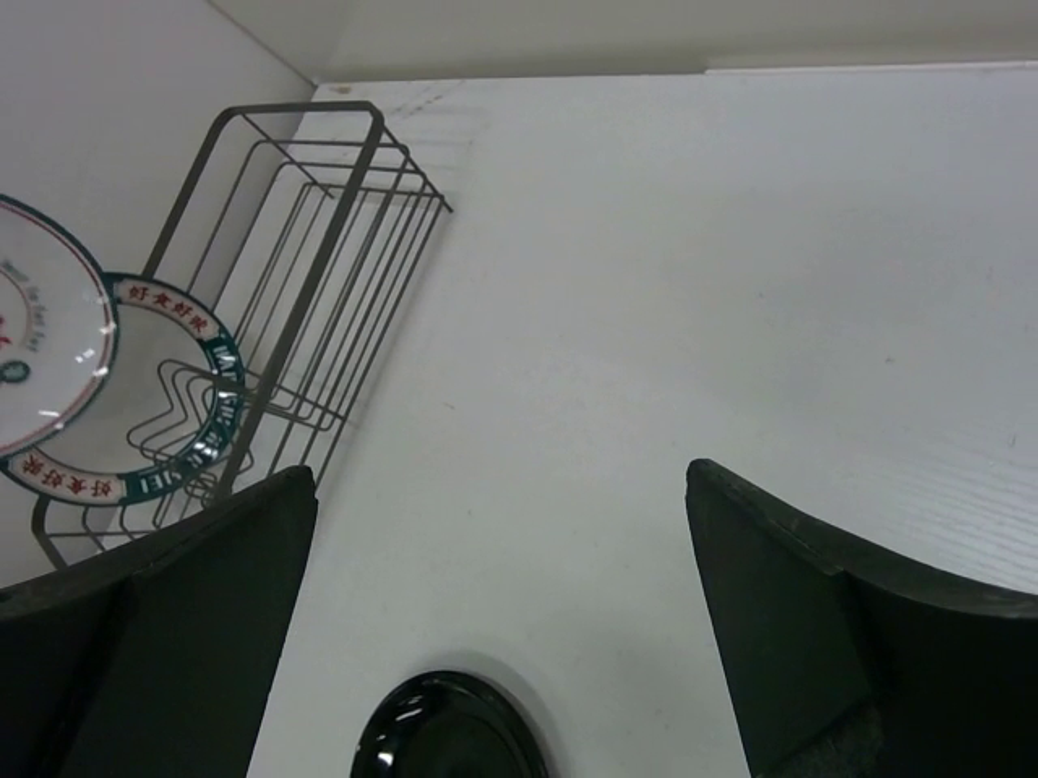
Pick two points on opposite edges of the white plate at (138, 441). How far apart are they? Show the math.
Physical size ≈ 18.5 cm
Opposite edges: (86, 504), (200, 303)
Size in pixels = sqrt((200 - 86)^2 + (504 - 303)^2) = 231 px
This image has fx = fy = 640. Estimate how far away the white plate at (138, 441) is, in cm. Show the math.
Distance = focal length * physical size / size in pixels = 640 * 18.5 / 231 = 51.3 cm
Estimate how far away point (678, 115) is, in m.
0.426
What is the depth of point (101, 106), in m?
0.623
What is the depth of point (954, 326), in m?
0.300
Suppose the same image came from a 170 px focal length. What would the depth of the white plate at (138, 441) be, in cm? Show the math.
Distance = focal length * physical size / size in pixels = 170 * 18.5 / 231 = 13.6 cm
